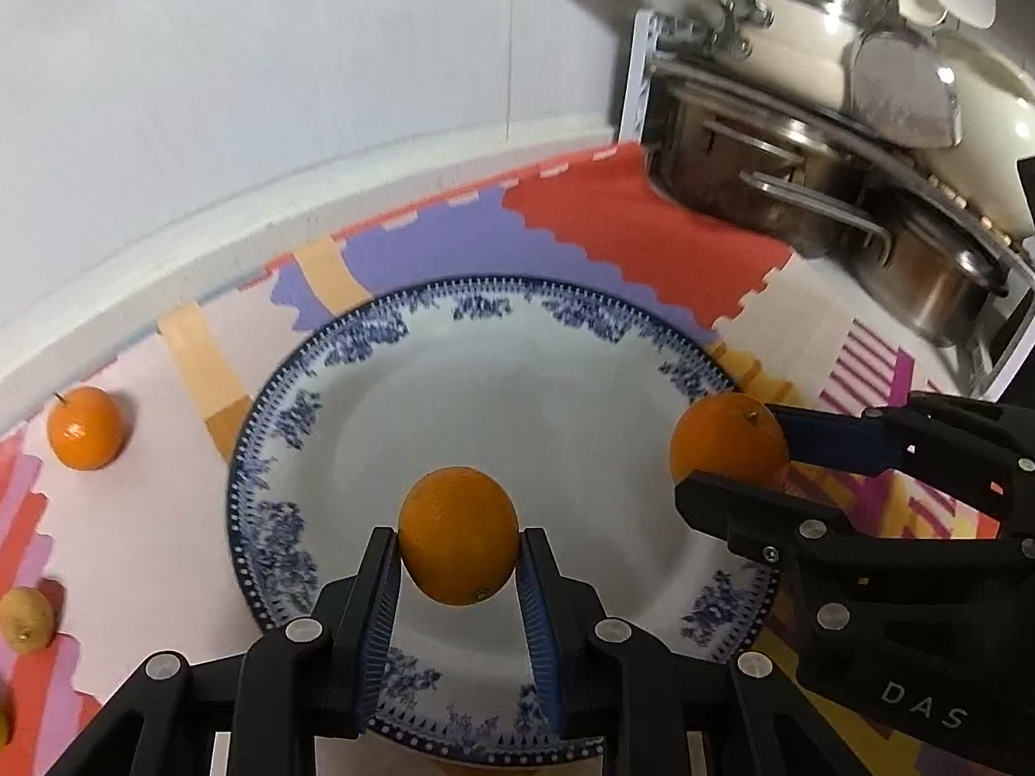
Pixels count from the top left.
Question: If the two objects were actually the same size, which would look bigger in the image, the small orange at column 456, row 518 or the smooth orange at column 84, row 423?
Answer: the small orange

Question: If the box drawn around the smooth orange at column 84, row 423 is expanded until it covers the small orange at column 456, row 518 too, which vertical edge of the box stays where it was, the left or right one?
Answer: left

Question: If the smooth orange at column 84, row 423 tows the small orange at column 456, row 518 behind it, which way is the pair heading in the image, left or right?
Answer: left

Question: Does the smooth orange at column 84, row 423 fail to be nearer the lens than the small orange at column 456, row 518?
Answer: yes

